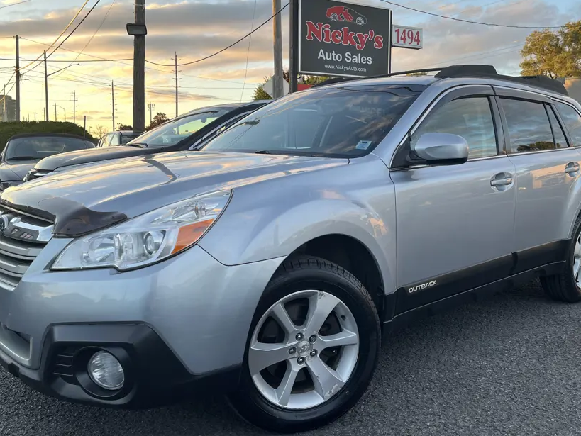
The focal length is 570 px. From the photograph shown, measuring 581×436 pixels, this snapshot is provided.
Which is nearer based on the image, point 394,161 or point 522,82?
point 394,161

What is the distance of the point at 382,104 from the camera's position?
3.35m

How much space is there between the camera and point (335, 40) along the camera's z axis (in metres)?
18.2

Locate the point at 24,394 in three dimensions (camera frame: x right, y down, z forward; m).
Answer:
(-1.33, 0.88, 2.91)

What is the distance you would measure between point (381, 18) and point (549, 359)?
18134 millimetres

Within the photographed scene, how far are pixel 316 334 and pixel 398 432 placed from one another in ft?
1.82

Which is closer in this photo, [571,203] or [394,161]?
[394,161]

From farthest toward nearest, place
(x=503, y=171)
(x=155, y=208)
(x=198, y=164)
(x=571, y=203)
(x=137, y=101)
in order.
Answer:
(x=137, y=101) → (x=571, y=203) → (x=503, y=171) → (x=198, y=164) → (x=155, y=208)

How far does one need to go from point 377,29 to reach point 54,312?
62.8ft

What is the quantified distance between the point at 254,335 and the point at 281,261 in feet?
1.04

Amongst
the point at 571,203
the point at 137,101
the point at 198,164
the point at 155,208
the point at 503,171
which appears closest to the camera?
the point at 155,208

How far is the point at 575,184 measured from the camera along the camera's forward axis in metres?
4.23

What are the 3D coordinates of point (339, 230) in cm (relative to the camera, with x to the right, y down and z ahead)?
(22, 5, 261)

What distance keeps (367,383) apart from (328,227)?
2.51 feet

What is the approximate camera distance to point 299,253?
2.60 metres

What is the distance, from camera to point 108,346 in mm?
2122

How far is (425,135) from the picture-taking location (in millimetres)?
2974

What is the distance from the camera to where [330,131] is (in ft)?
10.9

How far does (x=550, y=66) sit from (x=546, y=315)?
53971 millimetres

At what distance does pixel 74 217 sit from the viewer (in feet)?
7.46

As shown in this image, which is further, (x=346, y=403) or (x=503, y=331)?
(x=503, y=331)

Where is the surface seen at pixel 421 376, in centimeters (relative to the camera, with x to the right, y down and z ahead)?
(71, 86, 313)

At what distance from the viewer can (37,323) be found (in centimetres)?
220
